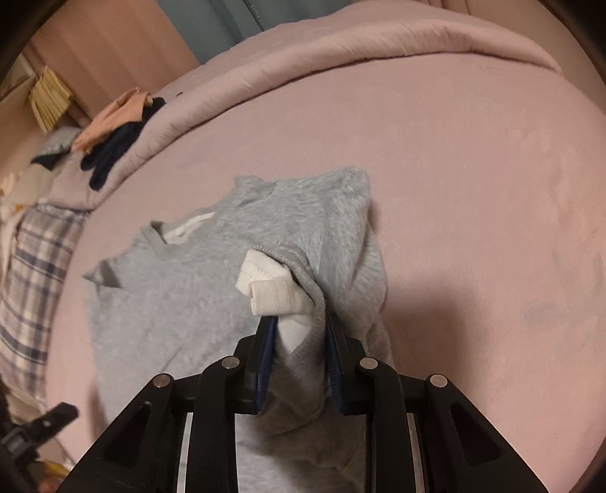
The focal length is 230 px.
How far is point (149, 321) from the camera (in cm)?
19.3
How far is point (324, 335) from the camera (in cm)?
10.8
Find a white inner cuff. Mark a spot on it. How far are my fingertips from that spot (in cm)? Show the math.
Where the fingertips would meet: pixel (304, 324), depth ≈ 12.9 cm
White inner cuff: pixel (269, 290), depth ≈ 11.0 cm
Ahead = object depth − fingertip depth = 11.0 − 12.9 = -1.9 cm
Right of the fingertips ≈ -1.7 cm
Down from the fingertips ≈ -2.2 cm
Straight-line distance = √(ahead² + right² + down²) = √((-1.9)² + (-1.7)² + (-2.2)²) = 3.4 cm
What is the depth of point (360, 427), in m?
0.10
